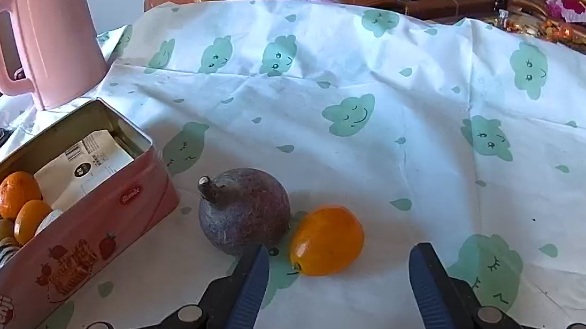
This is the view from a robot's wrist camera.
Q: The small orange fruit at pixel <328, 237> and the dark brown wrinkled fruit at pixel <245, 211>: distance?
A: 4.2 cm
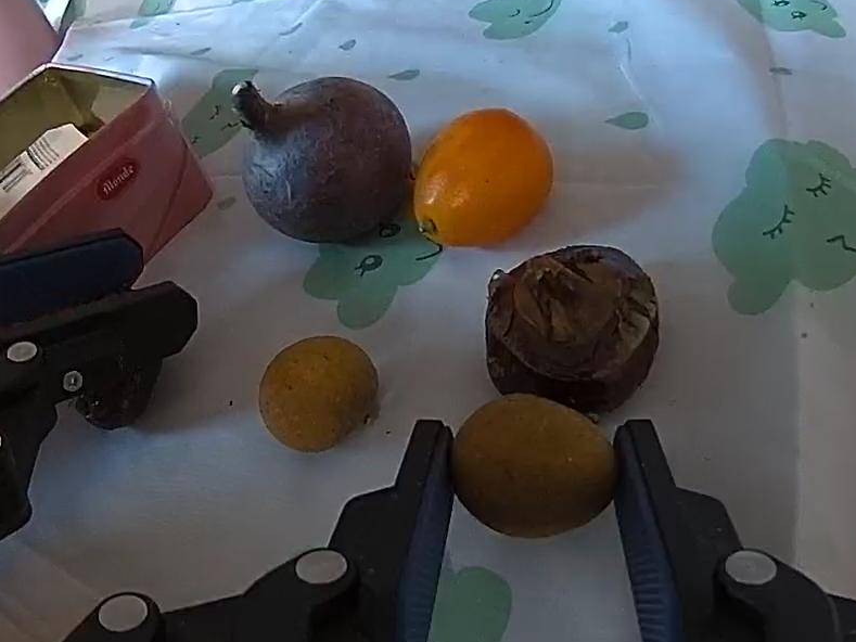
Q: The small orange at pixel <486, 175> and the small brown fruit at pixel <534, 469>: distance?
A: 8.4 cm
